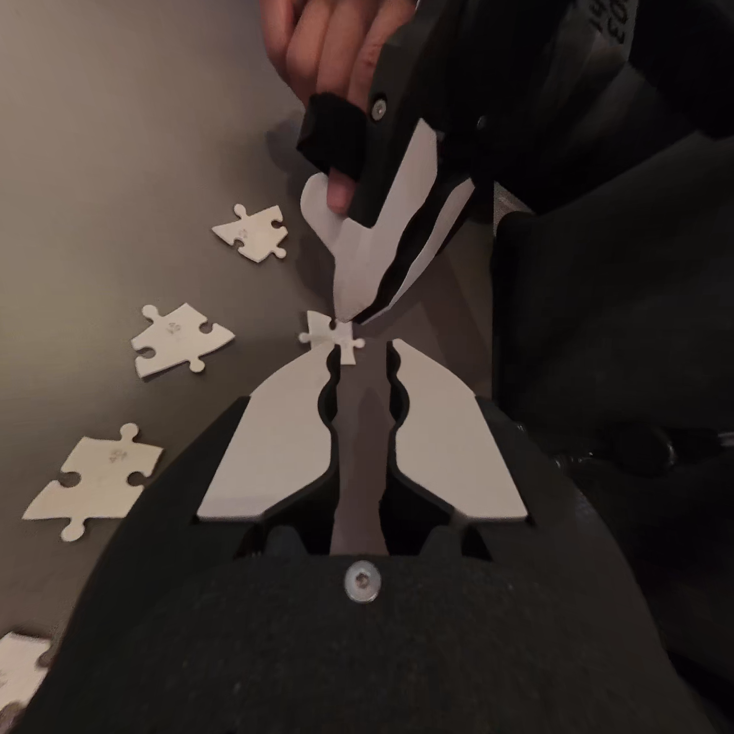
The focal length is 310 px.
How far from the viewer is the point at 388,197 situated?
120 millimetres

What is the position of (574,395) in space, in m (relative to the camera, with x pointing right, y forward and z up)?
(0.148, 0.220, -0.020)

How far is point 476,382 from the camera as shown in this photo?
23.4 centimetres

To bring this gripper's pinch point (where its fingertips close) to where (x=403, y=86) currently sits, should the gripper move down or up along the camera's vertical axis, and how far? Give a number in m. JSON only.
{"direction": "up", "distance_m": 0.078}

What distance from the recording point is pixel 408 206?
0.429 ft

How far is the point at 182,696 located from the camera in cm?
3.8

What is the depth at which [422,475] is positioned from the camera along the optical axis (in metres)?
0.070

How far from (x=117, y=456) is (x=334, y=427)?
3.58 inches

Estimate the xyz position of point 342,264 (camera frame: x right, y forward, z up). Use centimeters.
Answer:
(-1.1, 14.2, 4.7)

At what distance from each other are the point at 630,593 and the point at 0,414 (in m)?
0.179

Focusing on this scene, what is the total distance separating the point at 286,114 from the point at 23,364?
7.67 inches

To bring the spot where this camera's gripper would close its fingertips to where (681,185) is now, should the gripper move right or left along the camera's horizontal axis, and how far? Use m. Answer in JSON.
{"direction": "right", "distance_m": 0.196}

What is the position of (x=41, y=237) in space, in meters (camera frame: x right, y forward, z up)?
(-0.128, 0.121, 0.051)

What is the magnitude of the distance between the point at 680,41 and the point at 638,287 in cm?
15.6

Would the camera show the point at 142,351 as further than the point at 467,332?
No

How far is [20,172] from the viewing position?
122mm

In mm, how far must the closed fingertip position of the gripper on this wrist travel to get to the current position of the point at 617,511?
190

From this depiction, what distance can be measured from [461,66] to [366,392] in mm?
143

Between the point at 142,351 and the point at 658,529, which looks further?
the point at 658,529

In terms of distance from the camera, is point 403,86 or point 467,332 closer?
point 403,86

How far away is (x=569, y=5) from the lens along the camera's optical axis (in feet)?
0.385

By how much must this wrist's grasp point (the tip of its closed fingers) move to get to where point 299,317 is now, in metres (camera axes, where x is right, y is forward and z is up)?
(-0.036, 0.027, 0.018)

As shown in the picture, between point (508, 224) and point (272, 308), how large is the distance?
0.824ft

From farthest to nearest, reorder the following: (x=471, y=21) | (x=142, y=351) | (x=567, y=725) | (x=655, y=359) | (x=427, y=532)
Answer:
(x=655, y=359)
(x=142, y=351)
(x=471, y=21)
(x=427, y=532)
(x=567, y=725)

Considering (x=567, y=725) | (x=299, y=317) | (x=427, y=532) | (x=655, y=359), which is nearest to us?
(x=567, y=725)

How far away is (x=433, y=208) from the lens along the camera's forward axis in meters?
0.149

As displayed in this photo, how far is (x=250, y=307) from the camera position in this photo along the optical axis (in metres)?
0.158
